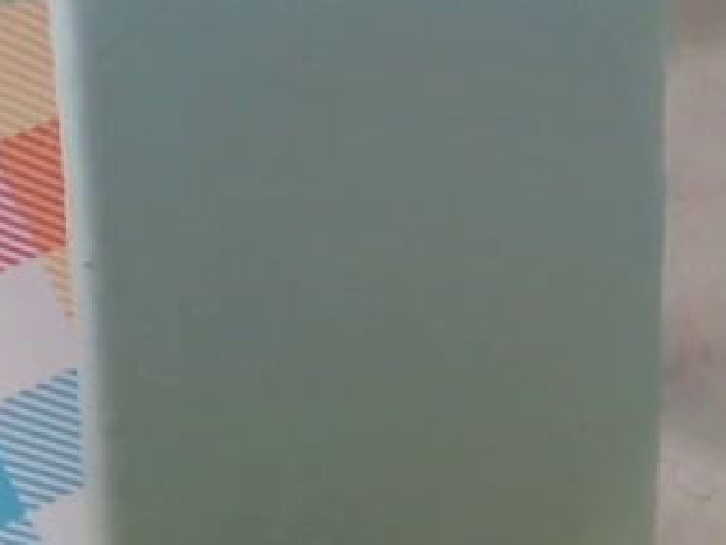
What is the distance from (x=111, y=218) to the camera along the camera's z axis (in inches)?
2.54

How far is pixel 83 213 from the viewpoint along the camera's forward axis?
2.54 inches

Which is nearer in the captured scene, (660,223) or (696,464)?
(660,223)

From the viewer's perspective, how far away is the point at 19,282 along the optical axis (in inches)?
28.99

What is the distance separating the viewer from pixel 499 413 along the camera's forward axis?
72mm

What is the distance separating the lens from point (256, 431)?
0.224 ft

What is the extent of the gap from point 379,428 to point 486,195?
1.8 cm

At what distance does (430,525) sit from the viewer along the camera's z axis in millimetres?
72

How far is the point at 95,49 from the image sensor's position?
0.063m

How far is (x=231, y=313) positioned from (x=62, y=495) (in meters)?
0.741

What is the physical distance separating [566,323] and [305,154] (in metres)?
0.022

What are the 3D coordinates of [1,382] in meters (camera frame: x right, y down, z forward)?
(-0.265, 0.081, 0.737)

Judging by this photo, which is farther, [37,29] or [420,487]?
[37,29]

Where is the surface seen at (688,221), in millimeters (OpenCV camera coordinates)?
(81, -13, 249)

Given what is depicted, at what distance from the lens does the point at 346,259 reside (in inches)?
2.67

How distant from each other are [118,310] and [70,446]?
0.731 meters

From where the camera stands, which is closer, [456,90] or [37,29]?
[456,90]

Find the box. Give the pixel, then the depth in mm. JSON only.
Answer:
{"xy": [374, 303], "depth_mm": 69}
